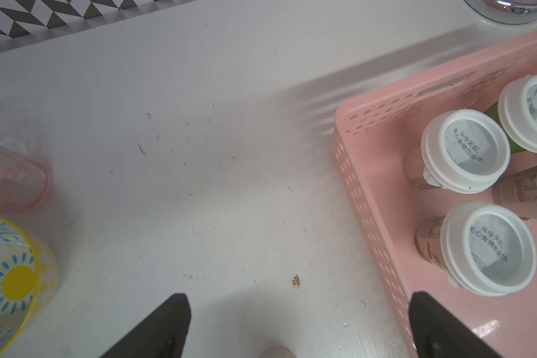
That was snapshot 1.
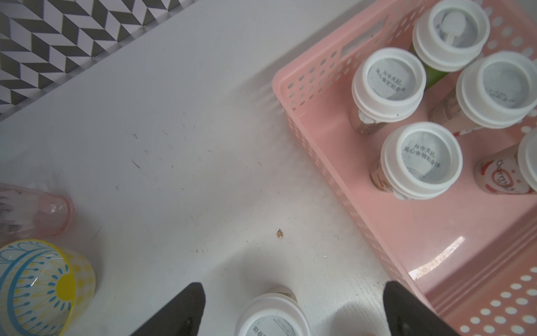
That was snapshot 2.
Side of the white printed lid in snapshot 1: right.
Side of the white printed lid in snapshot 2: right.
